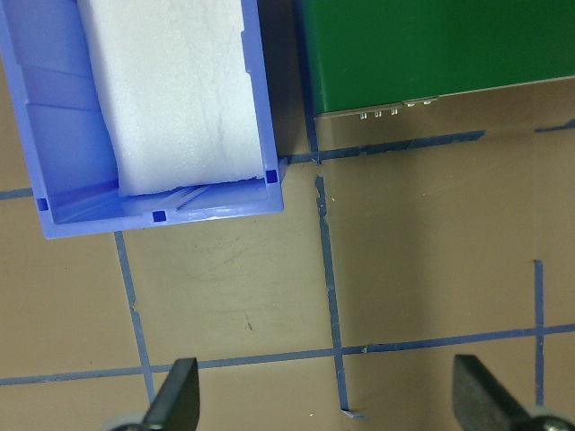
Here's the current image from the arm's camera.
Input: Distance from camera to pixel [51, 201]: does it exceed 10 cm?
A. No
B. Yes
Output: B
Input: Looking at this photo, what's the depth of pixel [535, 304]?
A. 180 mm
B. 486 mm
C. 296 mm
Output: B
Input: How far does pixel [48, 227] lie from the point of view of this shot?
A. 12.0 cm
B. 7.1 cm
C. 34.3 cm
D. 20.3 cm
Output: C
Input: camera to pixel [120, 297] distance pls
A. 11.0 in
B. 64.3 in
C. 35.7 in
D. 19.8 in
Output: D
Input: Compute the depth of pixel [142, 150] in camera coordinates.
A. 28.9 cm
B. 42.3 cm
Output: B
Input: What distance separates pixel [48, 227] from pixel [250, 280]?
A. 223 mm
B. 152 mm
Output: A
